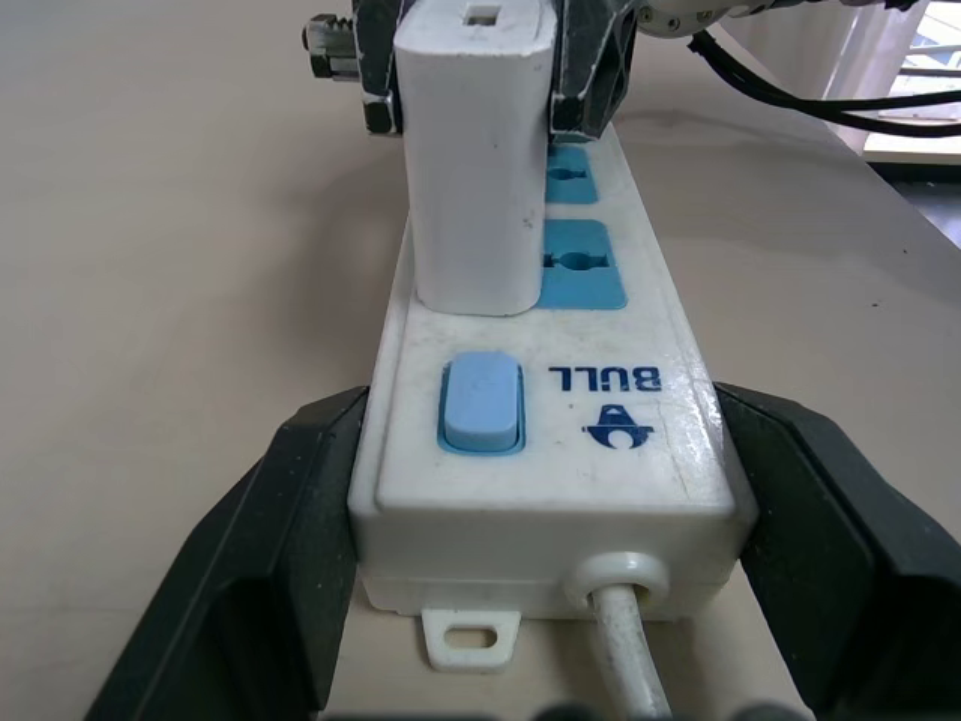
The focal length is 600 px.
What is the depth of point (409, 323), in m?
0.11
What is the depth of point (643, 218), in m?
0.14
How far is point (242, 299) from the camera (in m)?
0.17
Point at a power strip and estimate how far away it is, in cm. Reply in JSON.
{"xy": [548, 452], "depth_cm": 8.7}
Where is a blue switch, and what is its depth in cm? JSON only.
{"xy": [481, 403], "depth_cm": 8.9}
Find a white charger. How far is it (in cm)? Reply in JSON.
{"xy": [473, 167], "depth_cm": 8.7}
